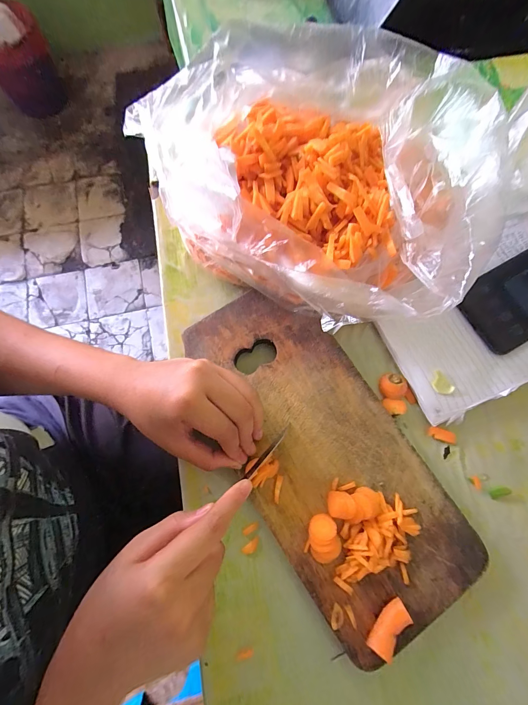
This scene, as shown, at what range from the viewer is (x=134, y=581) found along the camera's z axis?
0.17 m

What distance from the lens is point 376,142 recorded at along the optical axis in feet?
0.88

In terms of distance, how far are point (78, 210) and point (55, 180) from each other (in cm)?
22.0

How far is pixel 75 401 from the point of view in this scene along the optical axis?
15.82 inches

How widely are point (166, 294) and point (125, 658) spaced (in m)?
0.27

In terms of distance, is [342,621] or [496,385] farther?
[496,385]

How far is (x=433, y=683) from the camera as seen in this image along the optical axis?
232 millimetres

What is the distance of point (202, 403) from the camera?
20.7 cm

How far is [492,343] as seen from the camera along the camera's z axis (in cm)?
28.8

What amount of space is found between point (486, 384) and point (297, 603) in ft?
0.81

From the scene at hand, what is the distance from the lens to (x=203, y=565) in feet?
0.63

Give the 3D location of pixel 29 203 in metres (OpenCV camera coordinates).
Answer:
(-0.944, -0.598, 1.225)

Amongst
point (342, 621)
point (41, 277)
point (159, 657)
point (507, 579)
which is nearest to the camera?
point (159, 657)

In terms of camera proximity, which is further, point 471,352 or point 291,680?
point 471,352

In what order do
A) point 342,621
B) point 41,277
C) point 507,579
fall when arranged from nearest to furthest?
point 342,621 → point 507,579 → point 41,277

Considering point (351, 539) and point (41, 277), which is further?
point (41, 277)

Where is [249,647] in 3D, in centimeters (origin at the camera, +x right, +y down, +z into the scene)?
(-1.1, 22.5, 23.3)

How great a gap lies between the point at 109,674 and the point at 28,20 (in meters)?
1.91

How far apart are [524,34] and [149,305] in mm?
1084

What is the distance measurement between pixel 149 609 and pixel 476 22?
2.455 ft

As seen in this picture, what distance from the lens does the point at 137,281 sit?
1.14 m

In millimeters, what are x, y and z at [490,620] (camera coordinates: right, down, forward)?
(180, 213, 242)

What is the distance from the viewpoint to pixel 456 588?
236mm
